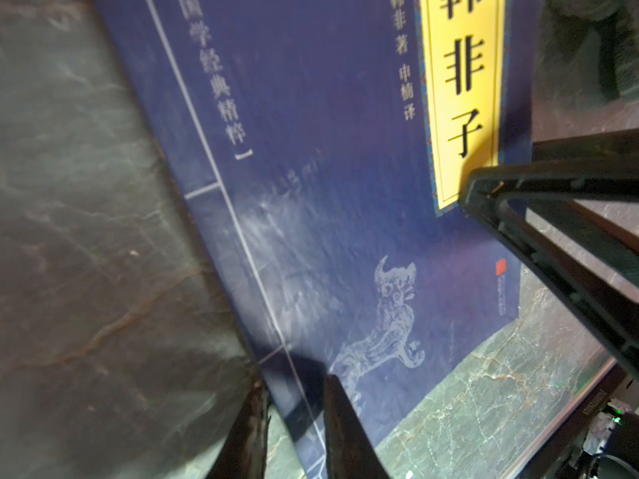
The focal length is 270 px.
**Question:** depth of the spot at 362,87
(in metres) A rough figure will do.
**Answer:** 0.08 metres from the camera.

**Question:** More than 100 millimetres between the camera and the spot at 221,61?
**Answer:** no

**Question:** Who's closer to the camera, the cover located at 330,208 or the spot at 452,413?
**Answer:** The cover located at 330,208 sits closer.

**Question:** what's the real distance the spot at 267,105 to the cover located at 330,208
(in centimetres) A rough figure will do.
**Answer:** ~3 centimetres

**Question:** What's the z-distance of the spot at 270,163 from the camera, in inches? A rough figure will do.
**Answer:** I'd say 3 inches.

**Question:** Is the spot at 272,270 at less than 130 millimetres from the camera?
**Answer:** yes

